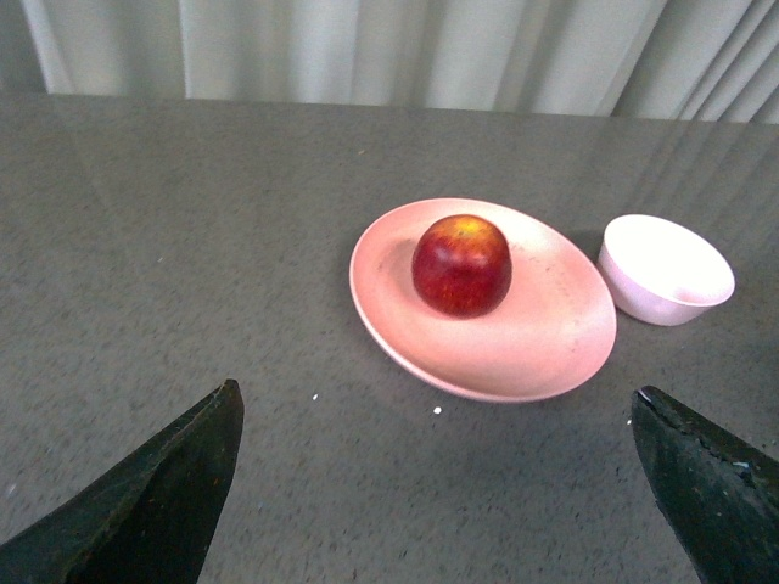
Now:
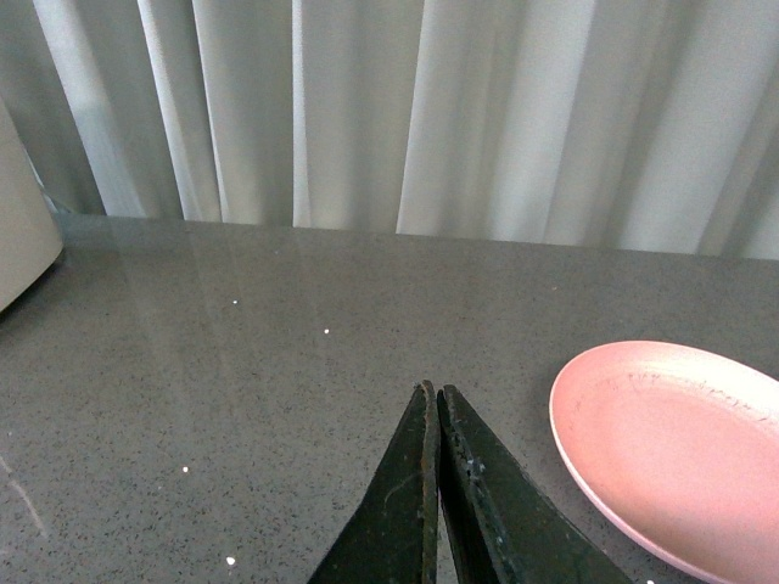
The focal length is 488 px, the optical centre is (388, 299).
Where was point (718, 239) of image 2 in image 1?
[511, 94]
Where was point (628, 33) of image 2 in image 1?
out of view
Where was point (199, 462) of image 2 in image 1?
out of view
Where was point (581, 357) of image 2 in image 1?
[381, 220]
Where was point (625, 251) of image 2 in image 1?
[429, 109]
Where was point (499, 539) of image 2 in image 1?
on the gripper
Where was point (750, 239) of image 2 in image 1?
[537, 93]
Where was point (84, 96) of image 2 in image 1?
out of view
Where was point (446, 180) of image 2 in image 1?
[233, 31]
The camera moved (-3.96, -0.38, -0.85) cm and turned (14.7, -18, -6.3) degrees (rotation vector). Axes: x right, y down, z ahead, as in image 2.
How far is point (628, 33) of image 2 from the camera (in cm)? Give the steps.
Match in image 1: out of view, so can't triangulate
Depth ≈ 53.5 cm
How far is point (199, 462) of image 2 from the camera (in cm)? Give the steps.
Match in image 1: out of view, so can't triangulate
Depth ≈ 36.6 cm
